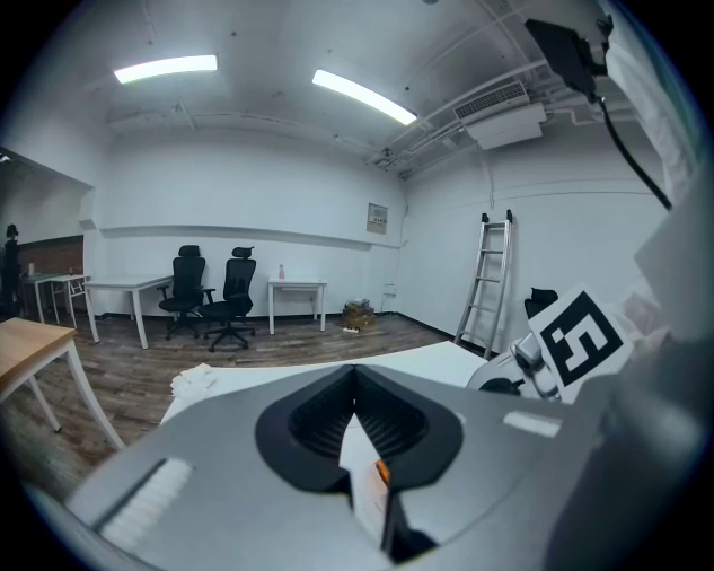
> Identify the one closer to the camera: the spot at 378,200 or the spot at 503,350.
the spot at 503,350
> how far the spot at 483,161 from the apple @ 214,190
no apple visible
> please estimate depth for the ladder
172 cm
